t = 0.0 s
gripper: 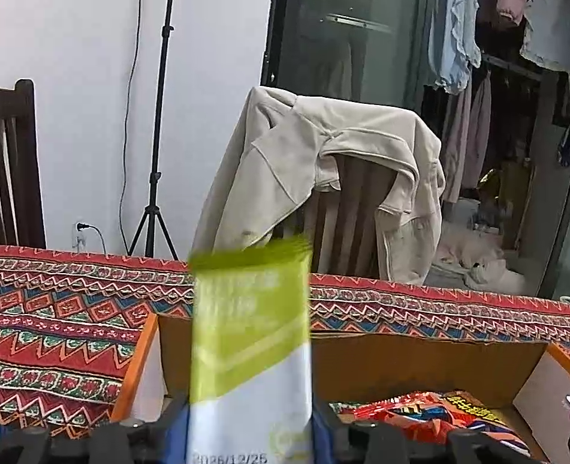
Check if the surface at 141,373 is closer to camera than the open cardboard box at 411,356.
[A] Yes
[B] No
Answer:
[A] Yes
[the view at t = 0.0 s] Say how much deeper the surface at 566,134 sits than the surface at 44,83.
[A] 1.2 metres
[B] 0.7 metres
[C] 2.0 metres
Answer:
[C] 2.0 metres
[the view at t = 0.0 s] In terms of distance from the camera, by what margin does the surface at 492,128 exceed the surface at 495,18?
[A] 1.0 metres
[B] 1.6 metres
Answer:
[A] 1.0 metres
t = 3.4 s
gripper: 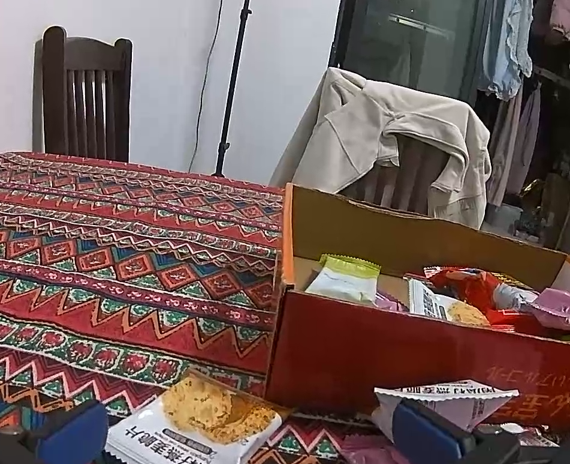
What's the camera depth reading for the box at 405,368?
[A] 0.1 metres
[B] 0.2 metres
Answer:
[B] 0.2 metres
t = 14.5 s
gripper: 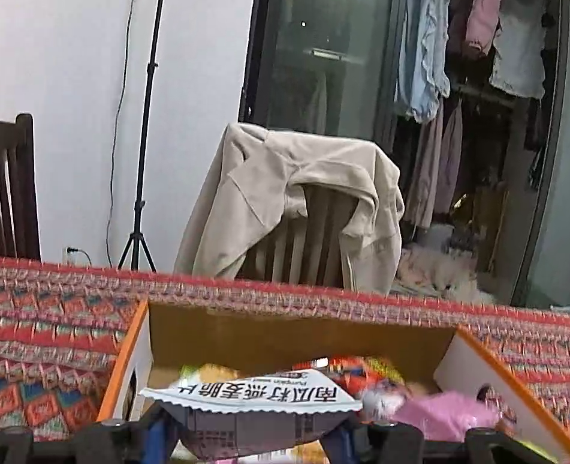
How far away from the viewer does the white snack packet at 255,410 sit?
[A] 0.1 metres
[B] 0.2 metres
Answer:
[A] 0.1 metres
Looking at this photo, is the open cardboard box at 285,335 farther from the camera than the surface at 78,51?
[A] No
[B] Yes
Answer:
[A] No
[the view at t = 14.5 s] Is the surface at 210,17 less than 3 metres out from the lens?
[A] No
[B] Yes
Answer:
[B] Yes
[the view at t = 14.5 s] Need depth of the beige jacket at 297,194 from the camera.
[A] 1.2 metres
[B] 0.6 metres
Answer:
[A] 1.2 metres
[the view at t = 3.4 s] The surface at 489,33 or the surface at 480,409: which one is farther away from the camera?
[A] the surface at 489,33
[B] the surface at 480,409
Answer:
[A] the surface at 489,33
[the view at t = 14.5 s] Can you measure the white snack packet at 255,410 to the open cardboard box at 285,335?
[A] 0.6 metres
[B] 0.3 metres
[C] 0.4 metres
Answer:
[B] 0.3 metres
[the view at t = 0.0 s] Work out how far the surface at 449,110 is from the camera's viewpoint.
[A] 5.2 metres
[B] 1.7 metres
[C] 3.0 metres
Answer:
[C] 3.0 metres
